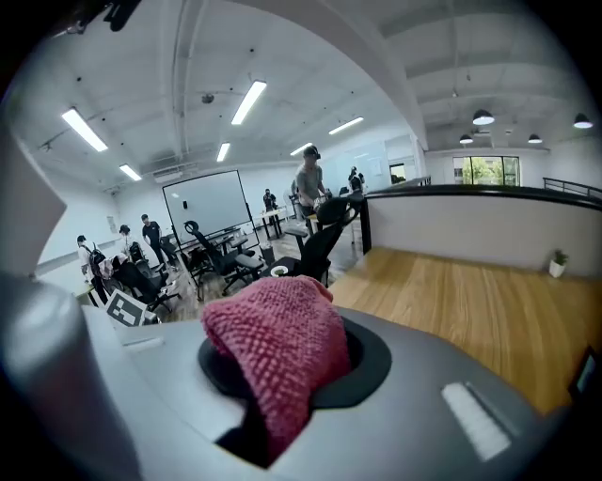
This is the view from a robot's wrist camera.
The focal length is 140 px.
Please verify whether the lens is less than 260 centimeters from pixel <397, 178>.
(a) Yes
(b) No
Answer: b
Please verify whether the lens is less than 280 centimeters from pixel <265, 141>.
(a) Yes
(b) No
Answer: b
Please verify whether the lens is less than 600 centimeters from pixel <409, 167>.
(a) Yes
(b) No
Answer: a
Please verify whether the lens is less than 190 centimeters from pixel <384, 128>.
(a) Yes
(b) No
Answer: b
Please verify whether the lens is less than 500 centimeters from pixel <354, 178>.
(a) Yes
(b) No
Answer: a
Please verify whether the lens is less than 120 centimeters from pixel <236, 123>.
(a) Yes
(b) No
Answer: b
